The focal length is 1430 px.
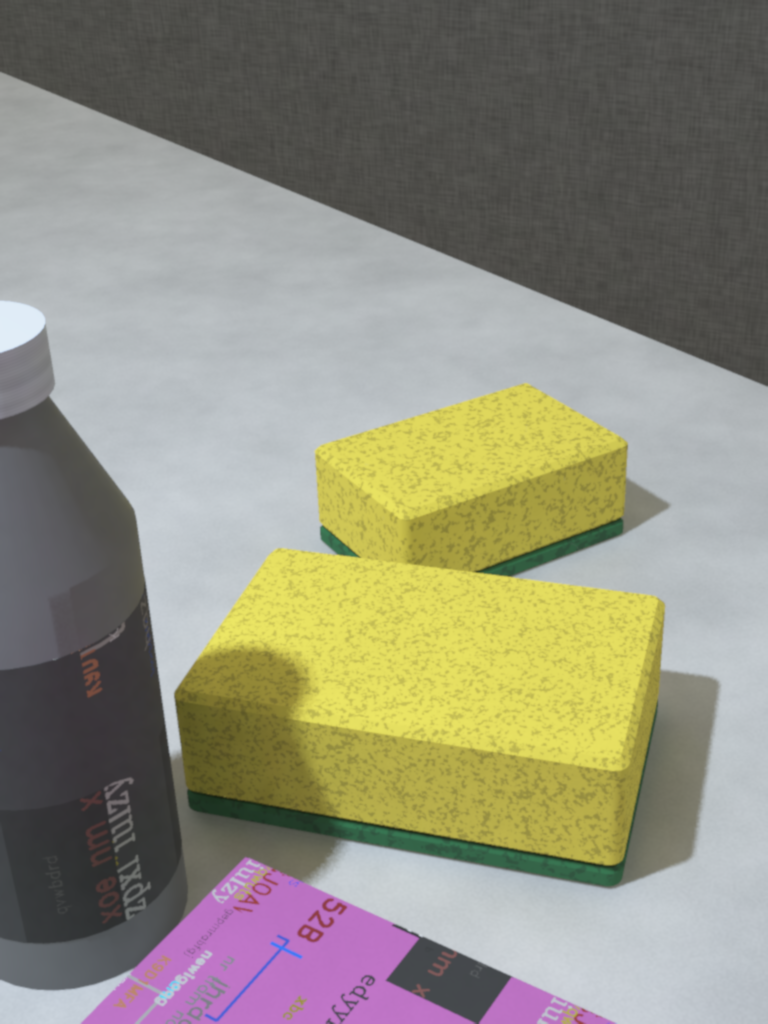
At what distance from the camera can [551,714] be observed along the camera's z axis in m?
0.344

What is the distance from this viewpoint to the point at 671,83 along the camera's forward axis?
2.523 meters

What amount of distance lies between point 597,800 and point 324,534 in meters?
0.180

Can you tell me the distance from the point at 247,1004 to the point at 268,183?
0.655 metres

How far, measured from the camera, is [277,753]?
14.02 inches

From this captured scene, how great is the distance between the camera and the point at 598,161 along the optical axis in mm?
2649

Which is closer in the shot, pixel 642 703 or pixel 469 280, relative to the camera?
pixel 642 703

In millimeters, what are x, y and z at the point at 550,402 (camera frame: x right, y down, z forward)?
(58, -38, 499)

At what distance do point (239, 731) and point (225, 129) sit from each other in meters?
2.770

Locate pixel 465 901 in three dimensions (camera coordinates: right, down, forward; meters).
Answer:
(0.020, 0.094, 0.345)

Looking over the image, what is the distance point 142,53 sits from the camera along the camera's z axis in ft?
9.775

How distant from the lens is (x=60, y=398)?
604mm

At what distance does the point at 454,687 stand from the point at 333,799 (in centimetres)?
4.2

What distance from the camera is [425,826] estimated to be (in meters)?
0.354

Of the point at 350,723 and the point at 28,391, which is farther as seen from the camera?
the point at 350,723

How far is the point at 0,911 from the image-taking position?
0.315 meters

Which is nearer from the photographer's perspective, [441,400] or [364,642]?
[364,642]

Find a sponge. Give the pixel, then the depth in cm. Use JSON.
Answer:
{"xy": [474, 485], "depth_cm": 44.9}
